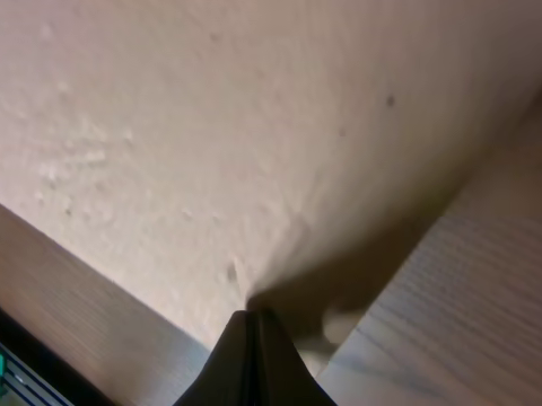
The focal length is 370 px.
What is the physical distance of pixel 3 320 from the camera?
0.347 metres

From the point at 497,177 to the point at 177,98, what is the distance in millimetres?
138

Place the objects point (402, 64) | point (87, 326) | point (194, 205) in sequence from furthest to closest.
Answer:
point (87, 326)
point (194, 205)
point (402, 64)

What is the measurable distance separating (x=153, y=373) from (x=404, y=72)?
29.3 centimetres

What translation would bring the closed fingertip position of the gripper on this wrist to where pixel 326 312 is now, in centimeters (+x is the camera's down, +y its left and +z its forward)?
(-0.8, -1.8, -0.6)

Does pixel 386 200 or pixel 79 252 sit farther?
pixel 79 252

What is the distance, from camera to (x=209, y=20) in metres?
0.077

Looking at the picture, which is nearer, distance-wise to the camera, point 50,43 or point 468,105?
point 468,105

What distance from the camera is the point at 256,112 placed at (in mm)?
79

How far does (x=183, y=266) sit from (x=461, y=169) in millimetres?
69

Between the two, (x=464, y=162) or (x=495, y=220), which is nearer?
(x=464, y=162)

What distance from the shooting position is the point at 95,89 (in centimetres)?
9.1

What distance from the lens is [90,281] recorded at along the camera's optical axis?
0.280 metres

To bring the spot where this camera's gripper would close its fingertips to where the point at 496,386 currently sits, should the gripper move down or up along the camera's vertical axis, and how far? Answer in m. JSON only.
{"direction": "down", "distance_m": 0.056}

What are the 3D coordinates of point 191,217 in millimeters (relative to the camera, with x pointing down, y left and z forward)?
(4, 20, 92)

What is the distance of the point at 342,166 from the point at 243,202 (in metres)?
0.024

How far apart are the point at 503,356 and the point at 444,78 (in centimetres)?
16.7

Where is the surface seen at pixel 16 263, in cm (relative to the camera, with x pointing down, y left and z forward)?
(5.3, 22.5, 31.1)

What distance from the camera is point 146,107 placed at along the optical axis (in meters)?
0.088

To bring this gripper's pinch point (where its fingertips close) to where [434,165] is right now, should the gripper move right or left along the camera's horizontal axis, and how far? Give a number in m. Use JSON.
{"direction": "right", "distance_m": 0.037}

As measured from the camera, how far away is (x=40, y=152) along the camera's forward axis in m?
0.104

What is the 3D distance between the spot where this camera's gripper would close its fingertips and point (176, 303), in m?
0.024

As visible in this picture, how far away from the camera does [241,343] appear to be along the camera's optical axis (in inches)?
2.90

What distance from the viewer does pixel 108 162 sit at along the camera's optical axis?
3.79 inches

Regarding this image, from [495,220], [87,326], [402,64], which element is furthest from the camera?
[87,326]

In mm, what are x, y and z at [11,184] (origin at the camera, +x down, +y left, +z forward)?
(-6, 82, 112)

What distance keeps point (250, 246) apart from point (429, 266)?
0.123m
